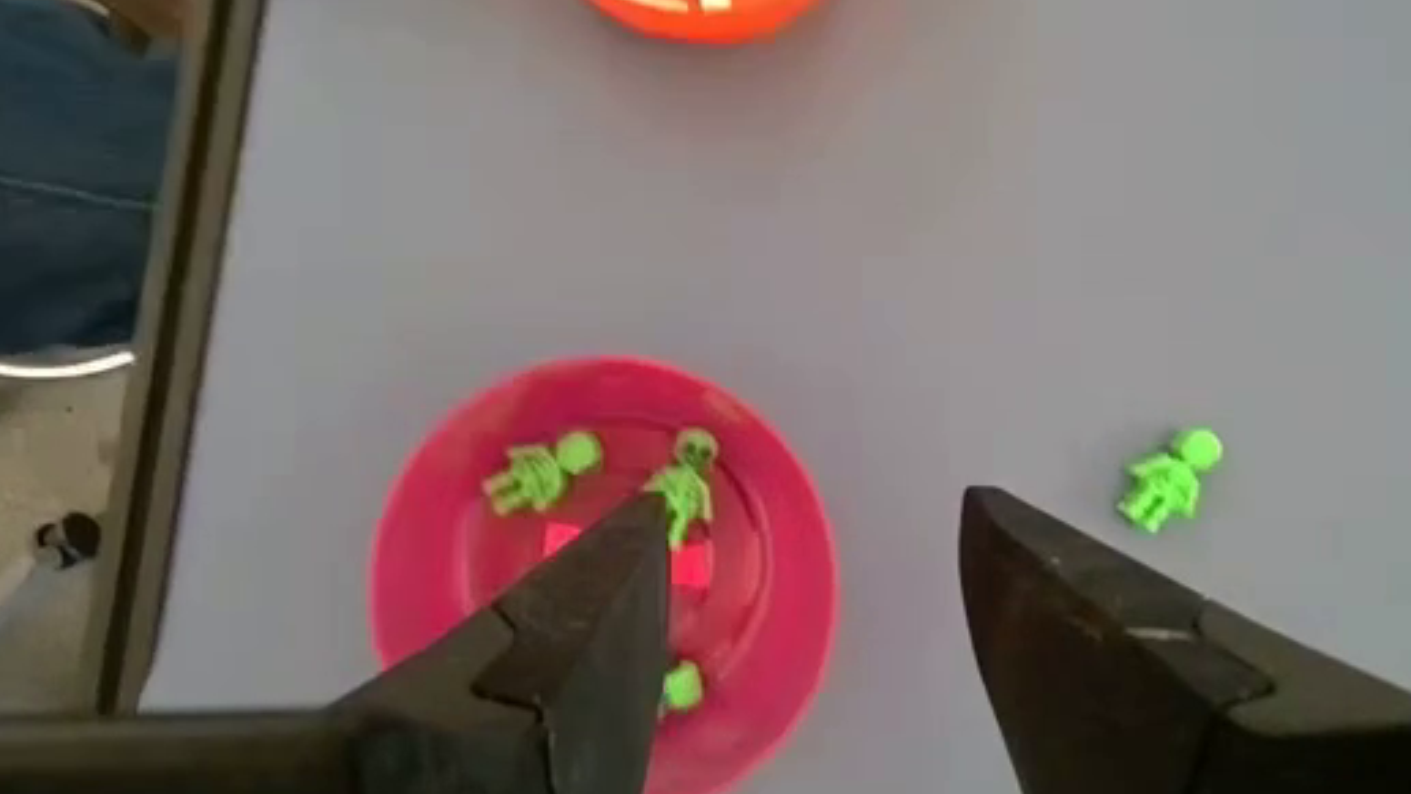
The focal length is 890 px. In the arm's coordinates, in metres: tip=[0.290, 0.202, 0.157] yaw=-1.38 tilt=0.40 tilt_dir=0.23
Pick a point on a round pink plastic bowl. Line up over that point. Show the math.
Round pink plastic bowl: pixel (773, 549)
Where the gripper would land: (773, 485)
Offset right in the image ≈ 0.000 m
Offset up in the image ≈ -0.020 m
Image right, in the arm's axes = (cos(yaw), sin(yaw)) = (cos(-1.38), sin(-1.38)) = (0.190, -0.982)
Image up, in the arm's axes = (-sin(yaw), cos(yaw)) = (0.982, 0.190)
Move = offset right × image right + offset up × image up = 0.000 × (0.190, -0.982) + (-0.020) × (0.982, 0.190) = (-0.020, -0.004) m
Goal = tip + move = (0.290, 0.202) + (-0.020, -0.004) = (0.270, 0.198) m
Distance to move = √((-0.020)² + (-0.004)²) = 0.02040 m
Lined up already (within 0.02 m)? 0.02040 ≥ 0.02, so no
